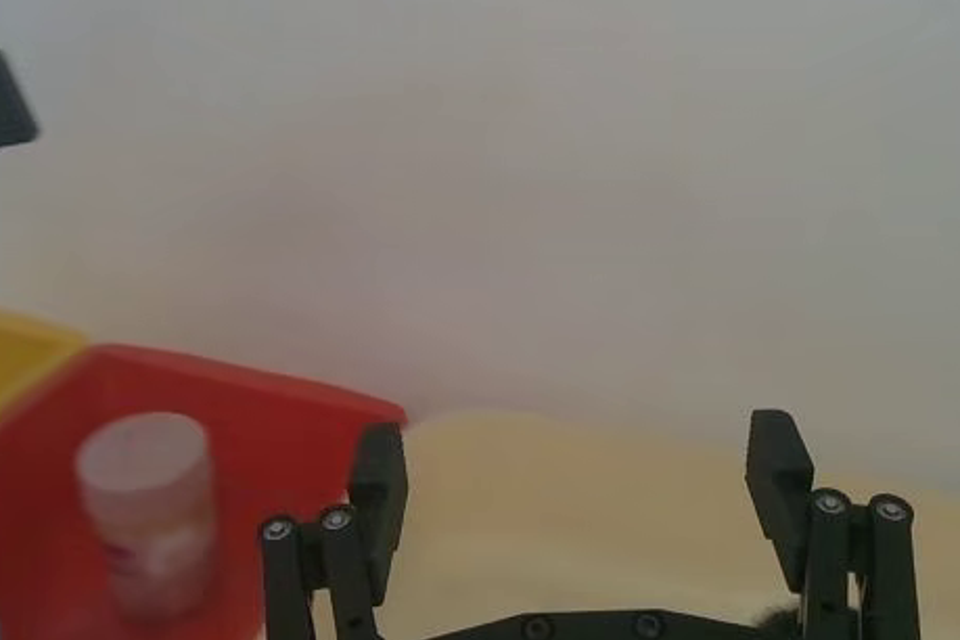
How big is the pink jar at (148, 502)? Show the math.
True span ≈ 8.9 cm
Opposite edges: (137, 417), (164, 618)
Apparent span = √((164 − 137)² + (618 − 417)²) = 203 px
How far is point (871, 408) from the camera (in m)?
0.401
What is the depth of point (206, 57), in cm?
40.0
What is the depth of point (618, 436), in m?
0.353
